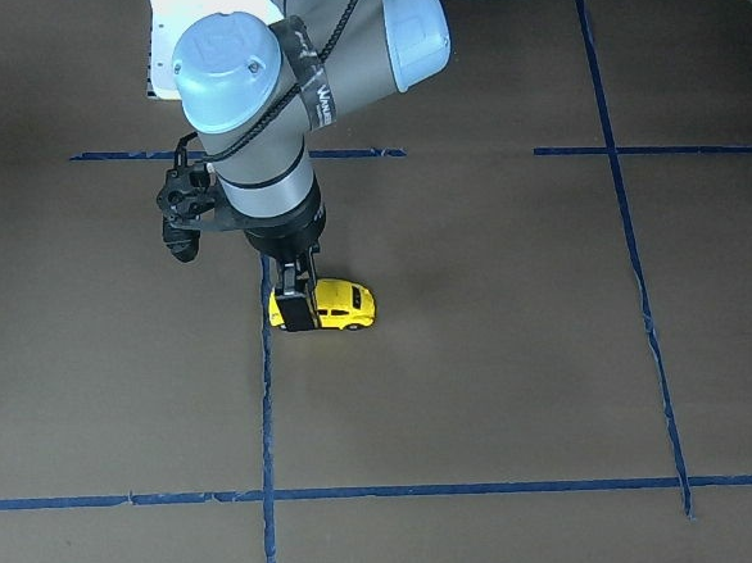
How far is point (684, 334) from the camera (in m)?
0.925
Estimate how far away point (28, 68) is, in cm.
102.7
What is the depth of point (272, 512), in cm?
82.7
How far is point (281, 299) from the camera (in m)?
0.779
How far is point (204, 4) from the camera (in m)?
1.048
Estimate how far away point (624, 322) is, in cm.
92.5
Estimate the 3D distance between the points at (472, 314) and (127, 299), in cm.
35.8
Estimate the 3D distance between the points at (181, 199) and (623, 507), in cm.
49.7
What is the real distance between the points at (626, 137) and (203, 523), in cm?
65.4
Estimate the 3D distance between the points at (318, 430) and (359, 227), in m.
0.243
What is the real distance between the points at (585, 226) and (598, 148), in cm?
11.3
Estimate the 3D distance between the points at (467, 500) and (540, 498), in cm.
7.0
